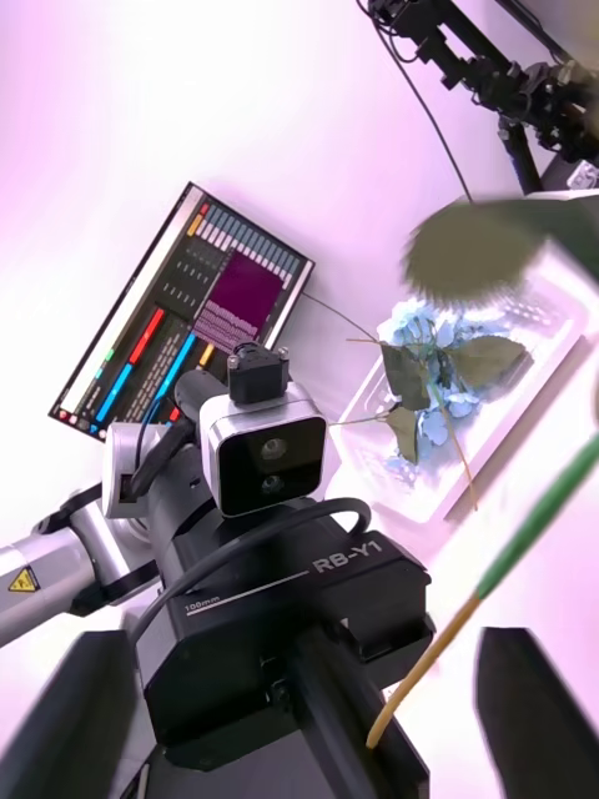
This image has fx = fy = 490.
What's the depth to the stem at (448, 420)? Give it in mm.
735 millimetres

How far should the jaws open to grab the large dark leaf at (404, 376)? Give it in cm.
5.4 centimetres

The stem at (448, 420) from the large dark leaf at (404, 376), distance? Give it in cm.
10.0 centimetres

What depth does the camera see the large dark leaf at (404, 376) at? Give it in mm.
707 millimetres

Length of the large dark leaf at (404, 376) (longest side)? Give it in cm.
9.3 centimetres

